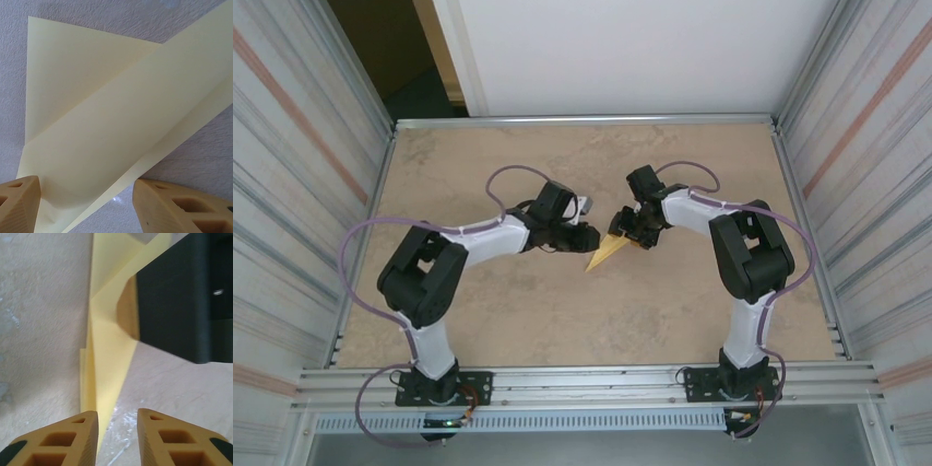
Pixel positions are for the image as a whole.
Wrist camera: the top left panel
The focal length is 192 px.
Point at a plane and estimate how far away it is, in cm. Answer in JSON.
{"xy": [119, 121], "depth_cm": 7.7}
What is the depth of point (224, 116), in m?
0.066
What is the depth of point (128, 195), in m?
0.094
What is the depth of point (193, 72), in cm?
6.2
